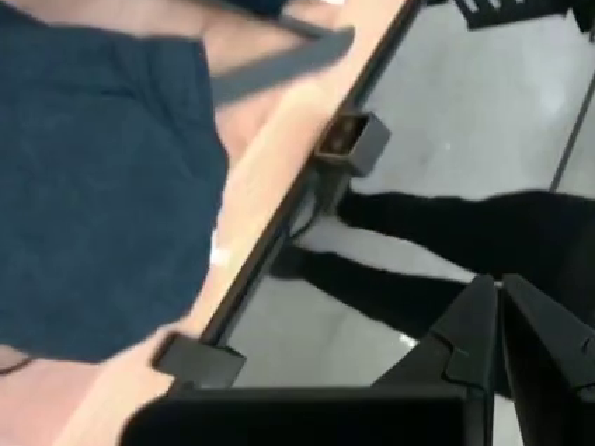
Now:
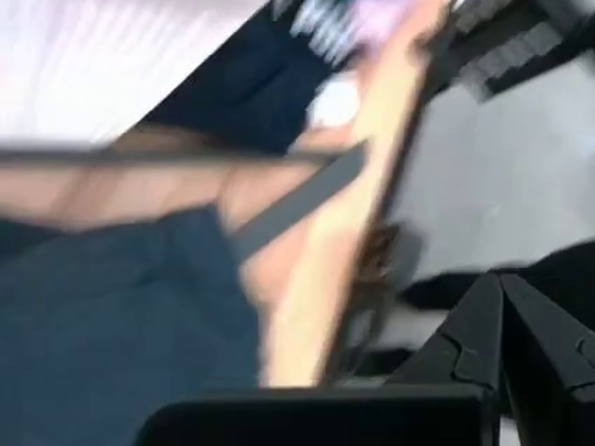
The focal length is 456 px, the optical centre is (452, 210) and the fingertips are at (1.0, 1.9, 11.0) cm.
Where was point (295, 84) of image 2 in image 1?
out of view
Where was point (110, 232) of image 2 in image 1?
[93, 36]
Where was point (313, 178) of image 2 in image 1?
[295, 48]
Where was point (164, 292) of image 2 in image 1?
[135, 111]
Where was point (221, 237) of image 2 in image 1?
[206, 75]
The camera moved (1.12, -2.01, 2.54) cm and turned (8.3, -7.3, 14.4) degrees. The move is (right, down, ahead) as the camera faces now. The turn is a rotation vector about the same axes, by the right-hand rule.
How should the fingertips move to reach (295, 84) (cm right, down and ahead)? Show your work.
In image 1: out of view, so can't triangulate
Depth ≈ 31.2 cm
Right of the camera = (x - centre x) * depth / focal length = (295 - 452) * 31.2 / 456 = -10.7 cm
Down from the camera = (y - centre y) * depth / focal length = (84 - 210) * 31.2 / 456 = -8.6 cm
Offset = (right, down, depth) - fingertips = (-10.7, -8.6, 31.2) - (1.0, 1.9, 11.0) = (-11.7, -10.5, 20.2) cm
Would closing now pinch that exact spot? no
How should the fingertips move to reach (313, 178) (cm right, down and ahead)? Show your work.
In image 1: (295, 48)
Lens distortion: small
With the camera's turn undone = (295, 48) rotated by (-8.3, 7.3, -14.4) degrees = (337, 157)
Parallax in x = 337 - 313 = 24 px
Pixels from centre = 337 - 452 = -115 px
Depth = (focal length * move right - pixels from centre * move ahead) / parallax = (456 * 1.12 - (-115) * 2.54) / 24 = (510.72 - (-292.1)) / 24 = 802.82 / 24 = 33.5 cm
Right of the camera = (x - centre x) * depth / focal length = (313 - 452) * 33.5 / 456 = -10.2 cm
Down from the camera = (y - centre y) * depth / focal length = (178 - 210) * 33.5 / 456 = -2.4 cm
Offset = (right, down, depth) - fingertips = (-10.2, -2.4, 33.5) - (1.0, 1.9, 11.0) = (-11.2, -4.3, 22.5) cm
Would closing now pinch that exact spot? no
